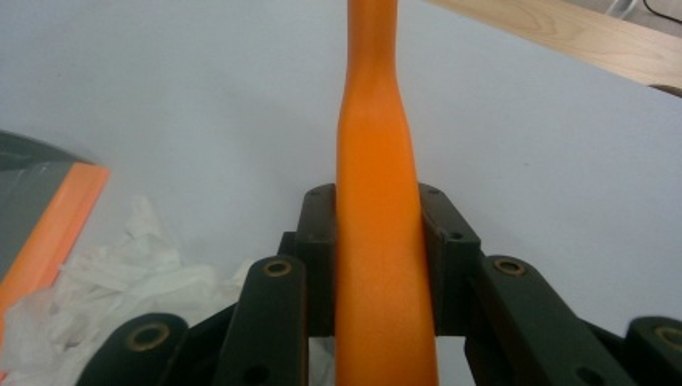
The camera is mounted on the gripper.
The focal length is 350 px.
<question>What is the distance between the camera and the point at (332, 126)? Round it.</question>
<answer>about 8 in</answer>
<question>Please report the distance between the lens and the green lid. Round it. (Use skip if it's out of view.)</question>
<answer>skip</answer>
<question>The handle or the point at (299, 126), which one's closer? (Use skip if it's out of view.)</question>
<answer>the handle</answer>
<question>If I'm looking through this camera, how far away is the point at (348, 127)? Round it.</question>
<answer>about 4 in</answer>
